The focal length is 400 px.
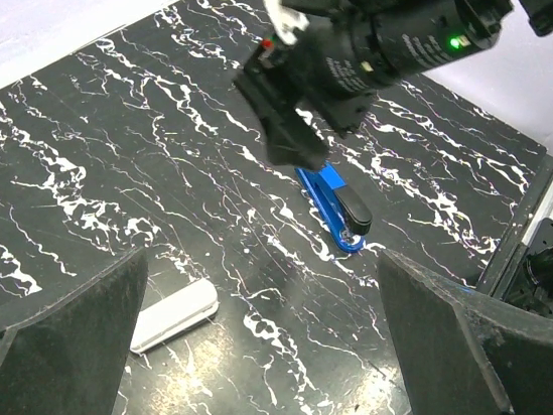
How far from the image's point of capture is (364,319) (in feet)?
1.56

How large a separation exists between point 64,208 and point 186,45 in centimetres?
36.5

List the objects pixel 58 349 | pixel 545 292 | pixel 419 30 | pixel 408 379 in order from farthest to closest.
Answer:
pixel 545 292 > pixel 419 30 > pixel 408 379 > pixel 58 349

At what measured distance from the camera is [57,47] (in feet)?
2.06

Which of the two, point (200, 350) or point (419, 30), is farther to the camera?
point (200, 350)

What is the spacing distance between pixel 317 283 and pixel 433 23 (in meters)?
0.34

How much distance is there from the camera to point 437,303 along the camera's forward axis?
9.8cm

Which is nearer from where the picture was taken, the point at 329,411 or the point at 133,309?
the point at 133,309

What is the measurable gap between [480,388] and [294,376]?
382 mm

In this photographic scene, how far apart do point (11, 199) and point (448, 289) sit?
541 mm

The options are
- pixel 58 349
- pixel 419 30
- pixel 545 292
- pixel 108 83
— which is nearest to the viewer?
pixel 58 349

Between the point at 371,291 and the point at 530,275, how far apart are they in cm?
22.6

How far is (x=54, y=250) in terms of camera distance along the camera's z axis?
46.1 cm

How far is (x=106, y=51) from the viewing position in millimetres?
651

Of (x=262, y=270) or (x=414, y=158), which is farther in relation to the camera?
(x=414, y=158)

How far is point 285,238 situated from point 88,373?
0.42m

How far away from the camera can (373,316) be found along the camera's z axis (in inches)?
18.88

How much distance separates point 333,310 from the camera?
1.563 ft

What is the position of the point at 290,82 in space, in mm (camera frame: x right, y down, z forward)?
(10, -91, 286)

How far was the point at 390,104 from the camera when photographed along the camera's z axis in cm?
68.9

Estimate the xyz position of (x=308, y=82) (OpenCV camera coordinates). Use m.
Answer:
(0.023, -0.088, 0.279)

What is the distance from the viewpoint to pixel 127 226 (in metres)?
0.49

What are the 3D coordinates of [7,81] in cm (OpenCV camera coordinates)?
(-40.9, -19.2, 58.4)
